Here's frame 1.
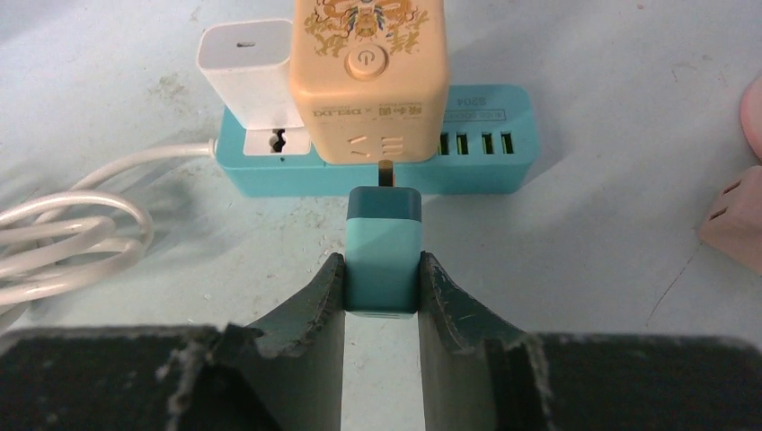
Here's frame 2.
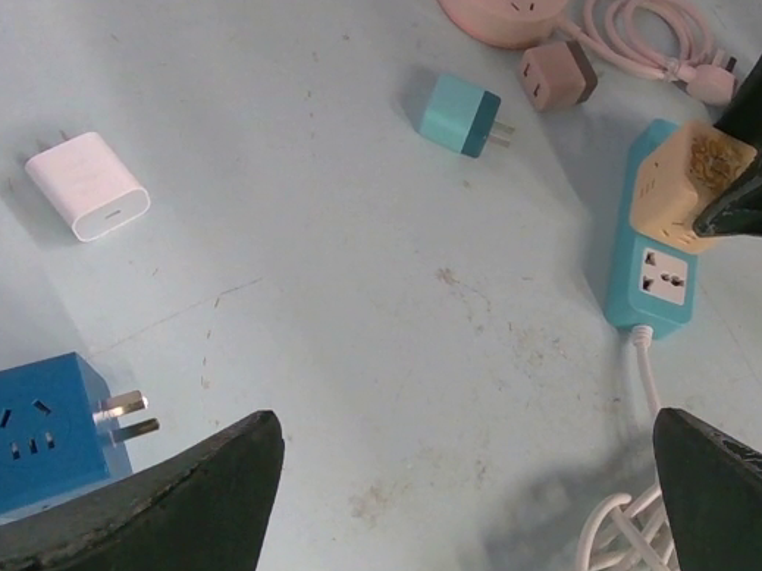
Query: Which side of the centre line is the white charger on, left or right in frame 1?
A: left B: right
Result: A
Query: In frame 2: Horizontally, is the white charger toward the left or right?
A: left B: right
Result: A
